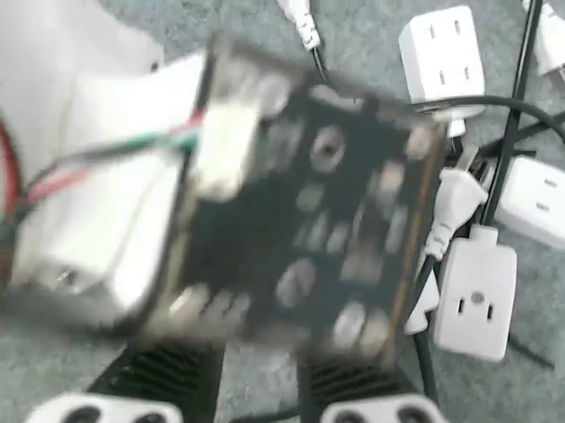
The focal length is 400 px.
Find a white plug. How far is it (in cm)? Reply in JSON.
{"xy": [478, 278], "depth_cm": 18.0}
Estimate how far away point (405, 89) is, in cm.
20.3
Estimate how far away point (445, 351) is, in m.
0.20
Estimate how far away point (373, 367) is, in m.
0.08
